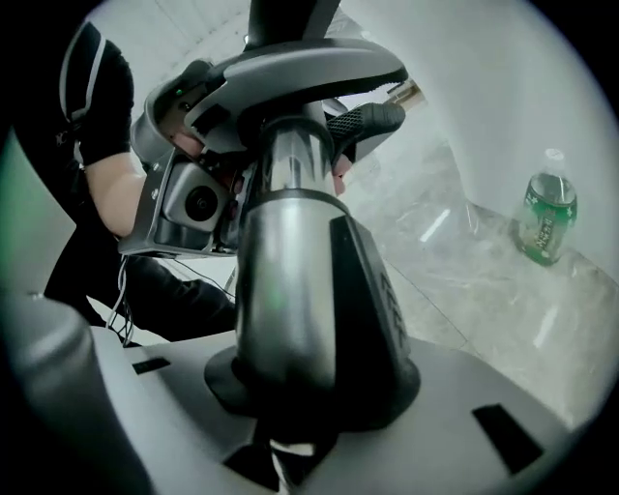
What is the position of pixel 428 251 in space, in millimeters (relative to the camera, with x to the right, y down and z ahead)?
(315, 8, 339)

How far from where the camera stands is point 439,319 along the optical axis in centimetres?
23.2

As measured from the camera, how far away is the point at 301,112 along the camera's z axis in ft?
0.29

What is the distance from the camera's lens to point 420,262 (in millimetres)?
345

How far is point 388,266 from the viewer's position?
421 millimetres

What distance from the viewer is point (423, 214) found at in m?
0.42

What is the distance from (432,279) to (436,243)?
0.11 meters

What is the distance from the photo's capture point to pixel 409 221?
1.489 ft

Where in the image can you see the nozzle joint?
(300, 72)

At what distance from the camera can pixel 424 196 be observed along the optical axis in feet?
1.49

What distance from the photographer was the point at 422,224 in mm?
405

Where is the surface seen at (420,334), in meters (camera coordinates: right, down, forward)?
(0.230, 0.183, 0.248)

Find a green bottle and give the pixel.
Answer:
[547, 218]
